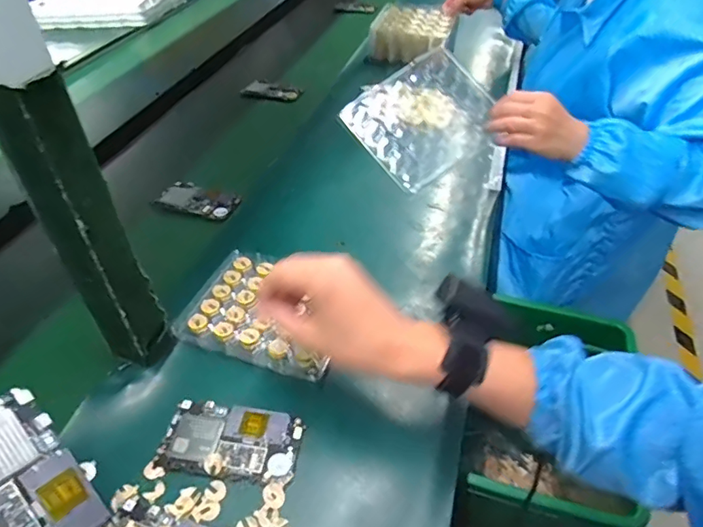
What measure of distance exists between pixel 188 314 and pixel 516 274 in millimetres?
570

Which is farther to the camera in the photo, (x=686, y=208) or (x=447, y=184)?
(x=447, y=184)

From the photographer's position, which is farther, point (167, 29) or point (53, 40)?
point (167, 29)

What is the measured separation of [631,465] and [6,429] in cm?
44.8

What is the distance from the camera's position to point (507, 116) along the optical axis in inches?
23.30

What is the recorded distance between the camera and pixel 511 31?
1.112 metres

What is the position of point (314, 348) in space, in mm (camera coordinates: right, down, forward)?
(-31, 73, 426)

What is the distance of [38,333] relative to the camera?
1.693 ft

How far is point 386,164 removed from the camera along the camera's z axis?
618mm

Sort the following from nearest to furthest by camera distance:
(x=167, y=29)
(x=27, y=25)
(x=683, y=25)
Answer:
(x=27, y=25), (x=683, y=25), (x=167, y=29)

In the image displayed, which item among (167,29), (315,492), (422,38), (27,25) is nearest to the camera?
(27,25)

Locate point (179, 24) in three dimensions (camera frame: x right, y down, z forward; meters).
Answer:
(-0.560, -0.777, 1.610)

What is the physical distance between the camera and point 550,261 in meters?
0.850

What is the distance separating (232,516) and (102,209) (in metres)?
0.275

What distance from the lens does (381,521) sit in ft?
1.351

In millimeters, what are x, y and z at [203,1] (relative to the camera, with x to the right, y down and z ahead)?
(-498, -878, 1662)

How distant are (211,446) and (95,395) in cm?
13.3

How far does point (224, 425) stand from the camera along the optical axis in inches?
18.35

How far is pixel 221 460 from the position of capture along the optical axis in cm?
44.1

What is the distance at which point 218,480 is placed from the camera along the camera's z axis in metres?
0.437

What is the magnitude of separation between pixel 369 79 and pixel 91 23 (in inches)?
35.46

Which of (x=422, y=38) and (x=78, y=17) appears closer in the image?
(x=422, y=38)

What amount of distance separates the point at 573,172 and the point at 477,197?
0.161m
